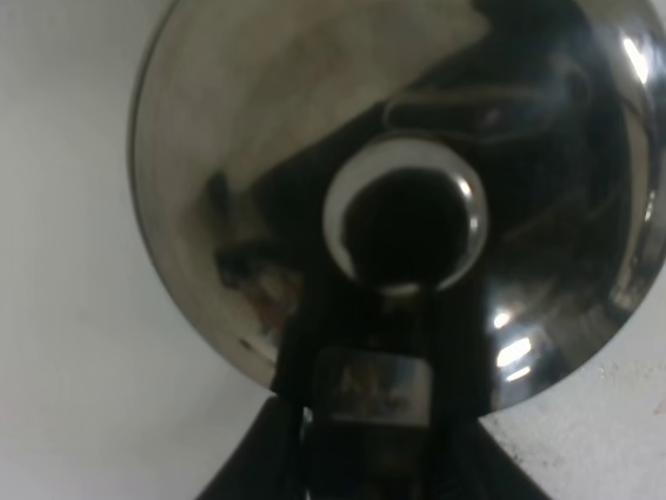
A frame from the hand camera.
Q1. If you measured straight from pixel (x=560, y=407) to pixel (x=35, y=58) with a ruler, what would you get?
A. 5 cm B. 7 cm C. 11 cm D. 17 cm
A1. D.

Q2. If you measured straight from pixel (x=162, y=462) to pixel (x=55, y=41) with a ruler, what would you get?
A. 3 cm B. 12 cm C. 1 cm D. 5 cm
A2. B.

Q3. If you measured straight from pixel (x=94, y=240) to pixel (x=78, y=397) with a ruler, what would you get?
A. 8 cm B. 5 cm
A3. B.

Q4. How far is pixel (x=94, y=240) from where the picture was taken?
A. 38 cm B. 19 cm C. 74 cm
A4. B.

Q5. What's the z-distance of pixel (x=35, y=413) from the camera?
A. 21 cm B. 45 cm C. 9 cm
A5. A.

Q6. i need the depth for pixel (x=560, y=407)
A. 2 cm B. 9 cm C. 20 cm D. 5 cm
A6. C.

Q7. So how far away from us is pixel (x=78, y=397) in this picture?
A. 93 cm B. 20 cm C. 10 cm D. 44 cm
A7. B.

